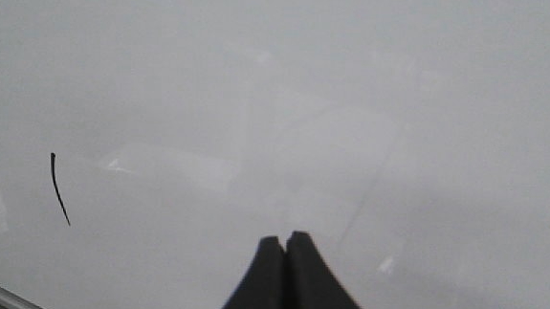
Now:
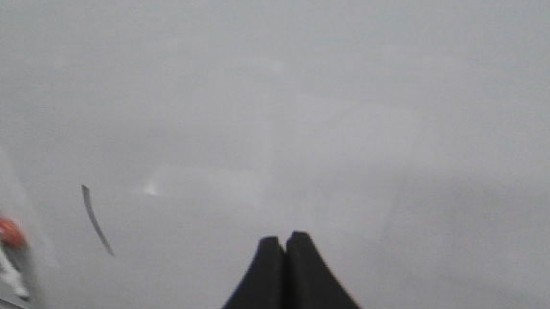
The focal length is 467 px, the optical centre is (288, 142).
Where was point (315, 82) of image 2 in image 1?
[297, 82]
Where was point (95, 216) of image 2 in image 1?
[56, 185]
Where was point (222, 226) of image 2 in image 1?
[186, 209]
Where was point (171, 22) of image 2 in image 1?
[163, 3]
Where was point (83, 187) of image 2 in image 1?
[52, 154]
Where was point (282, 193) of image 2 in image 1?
[250, 184]
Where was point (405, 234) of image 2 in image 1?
[361, 236]
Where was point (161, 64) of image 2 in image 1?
[147, 43]
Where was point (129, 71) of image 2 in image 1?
[113, 45]
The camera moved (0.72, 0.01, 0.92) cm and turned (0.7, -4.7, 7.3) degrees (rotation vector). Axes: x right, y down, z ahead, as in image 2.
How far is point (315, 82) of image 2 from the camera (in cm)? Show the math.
In image 1: (297, 82)
Lens distortion: small
Without the rotation = (297, 82) rotated by (-0.7, 4.7, -7.3) degrees = (328, 84)
Shift in x = 328 - 315 = 13 px
Pixels from centre = 328 - 288 = 40 px
Depth = (focal length * move right - pixels from centre * move ahead) / shift = (467 * 0.72 - 40 * 0.92) / 13 = (336.24 - 36.8) / 13 = 299.44 / 13 = 23.0 cm
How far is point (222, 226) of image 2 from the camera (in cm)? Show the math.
In image 1: (186, 209)
Lens distortion: small
Without the rotation = (186, 209) rotated by (-0.7, 4.7, -7.3) degrees = (235, 224)
Shift in x = 235 - 222 = 13 px
Pixels from centre = 235 - 288 = -53 px
Depth = (focal length * move right - pixels from centre * move ahead) / shift = (467 * 0.72 - (-53) * 0.92) / 13 = (336.24 - (-48.76)) / 13 = 385 / 13 = 29.6 cm
